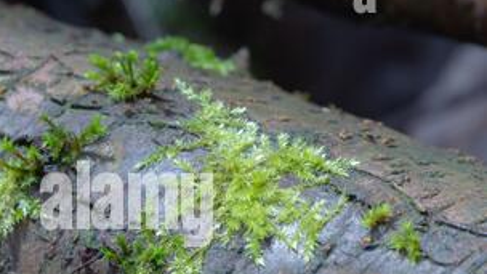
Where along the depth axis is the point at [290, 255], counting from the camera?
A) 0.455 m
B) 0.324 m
B
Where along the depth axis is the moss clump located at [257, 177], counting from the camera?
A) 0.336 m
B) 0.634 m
A
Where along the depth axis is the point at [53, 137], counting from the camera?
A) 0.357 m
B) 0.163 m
A
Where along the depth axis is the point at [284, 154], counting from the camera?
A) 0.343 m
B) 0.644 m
A
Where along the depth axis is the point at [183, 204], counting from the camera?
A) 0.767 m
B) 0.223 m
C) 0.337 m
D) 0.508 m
C
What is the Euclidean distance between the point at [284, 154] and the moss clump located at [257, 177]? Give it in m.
0.011 m.
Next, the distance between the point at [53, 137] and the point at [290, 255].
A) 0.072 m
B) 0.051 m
A
